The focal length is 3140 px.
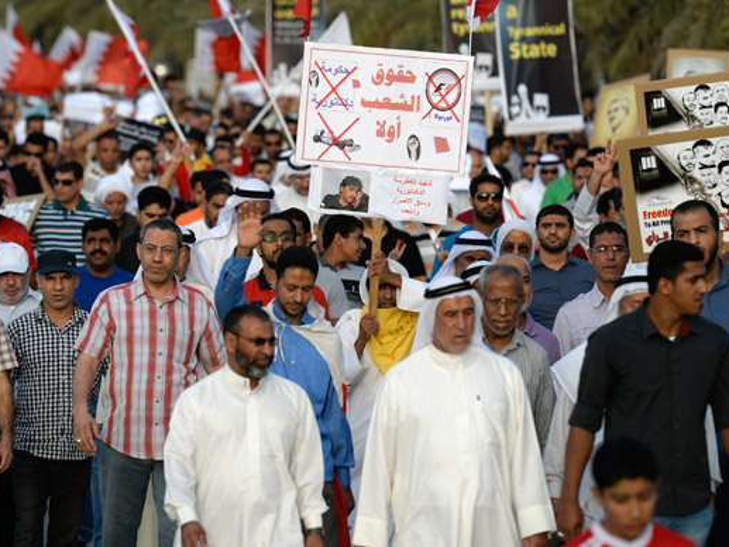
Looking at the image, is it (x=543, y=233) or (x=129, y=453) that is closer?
(x=129, y=453)

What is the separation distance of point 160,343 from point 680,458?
386 cm

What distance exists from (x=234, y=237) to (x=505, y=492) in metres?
7.70

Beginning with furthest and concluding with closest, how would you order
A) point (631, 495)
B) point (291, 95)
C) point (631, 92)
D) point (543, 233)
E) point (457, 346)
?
point (291, 95) → point (631, 92) → point (543, 233) → point (457, 346) → point (631, 495)

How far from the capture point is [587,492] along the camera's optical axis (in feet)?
45.6

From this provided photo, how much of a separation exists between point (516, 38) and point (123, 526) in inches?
628

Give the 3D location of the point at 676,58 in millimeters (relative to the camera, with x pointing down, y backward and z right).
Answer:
(-2168, -31619, 3142)

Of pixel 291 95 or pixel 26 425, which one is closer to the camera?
pixel 26 425

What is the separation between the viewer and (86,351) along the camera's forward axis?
15.5 metres

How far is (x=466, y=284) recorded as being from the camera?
13243mm

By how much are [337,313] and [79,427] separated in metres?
3.23

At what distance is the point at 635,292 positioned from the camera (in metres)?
14.3

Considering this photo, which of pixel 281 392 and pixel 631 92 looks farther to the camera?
pixel 631 92

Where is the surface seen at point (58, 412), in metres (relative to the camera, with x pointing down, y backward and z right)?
(0.74, -16.62, -1.62)

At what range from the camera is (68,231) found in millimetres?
23103

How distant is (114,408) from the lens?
50.9ft

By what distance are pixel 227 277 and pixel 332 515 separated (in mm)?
2854

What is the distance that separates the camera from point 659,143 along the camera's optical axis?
17.2m

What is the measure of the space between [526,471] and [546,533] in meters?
0.28

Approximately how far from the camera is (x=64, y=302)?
16.8 meters

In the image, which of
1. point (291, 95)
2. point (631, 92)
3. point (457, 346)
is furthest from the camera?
point (291, 95)

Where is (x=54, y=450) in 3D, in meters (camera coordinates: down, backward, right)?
(0.93, -16.56, -1.64)

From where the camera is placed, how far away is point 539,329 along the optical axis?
637 inches
